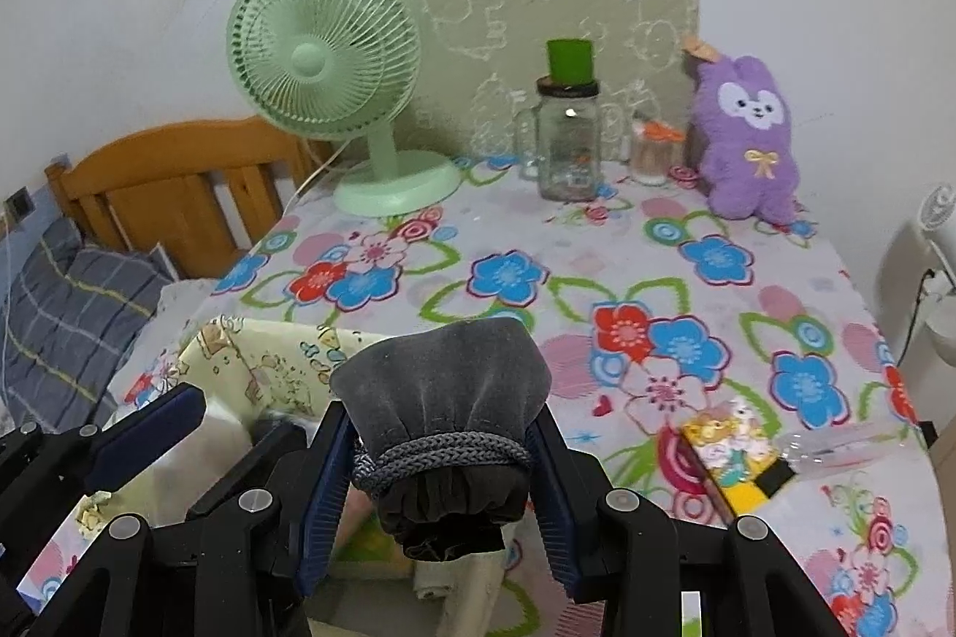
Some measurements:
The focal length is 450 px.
Compared to 100 mm, is the grey drawstring pouch @ (442, 405) wider? Reply YES or NO.
NO
